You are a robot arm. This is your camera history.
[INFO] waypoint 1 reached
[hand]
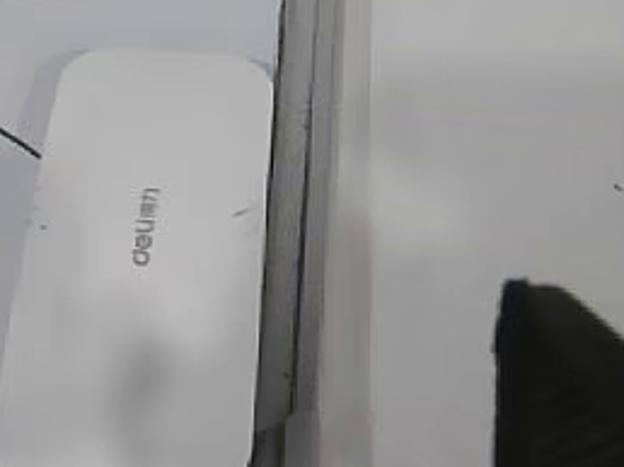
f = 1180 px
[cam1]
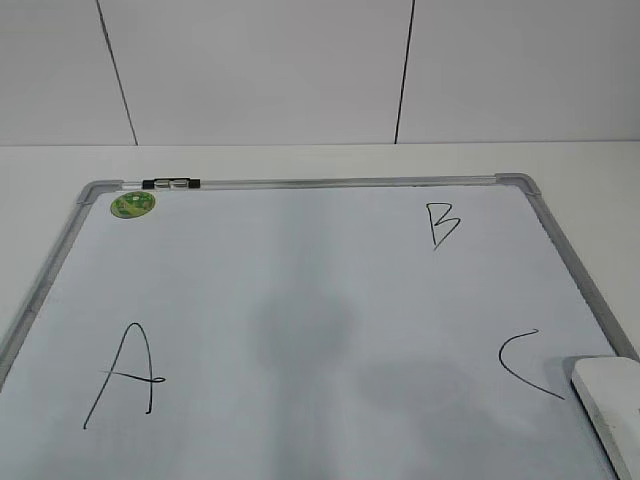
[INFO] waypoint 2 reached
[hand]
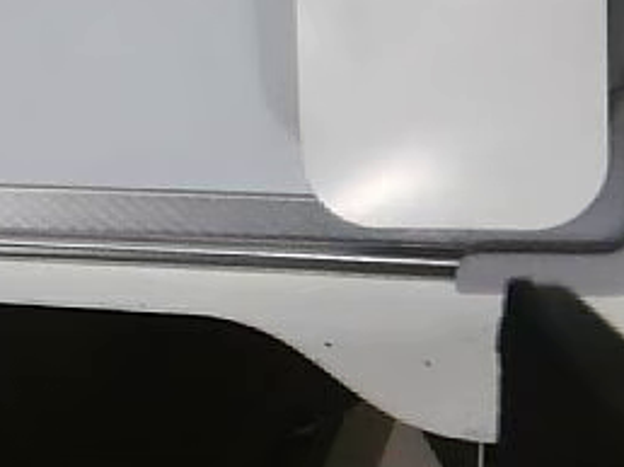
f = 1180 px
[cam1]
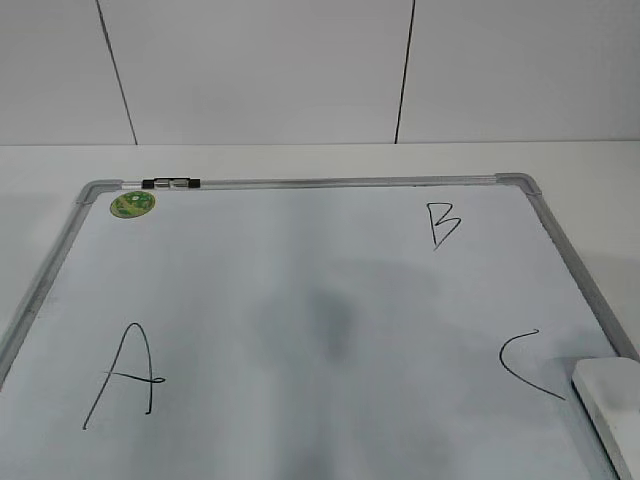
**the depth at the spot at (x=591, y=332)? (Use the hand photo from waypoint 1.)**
10.9 centimeters.

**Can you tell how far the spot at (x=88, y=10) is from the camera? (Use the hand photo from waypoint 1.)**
37.8 centimeters.

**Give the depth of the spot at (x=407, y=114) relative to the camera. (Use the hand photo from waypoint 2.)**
24.1 centimeters.

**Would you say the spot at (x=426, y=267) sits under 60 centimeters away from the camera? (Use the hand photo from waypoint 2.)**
Yes.

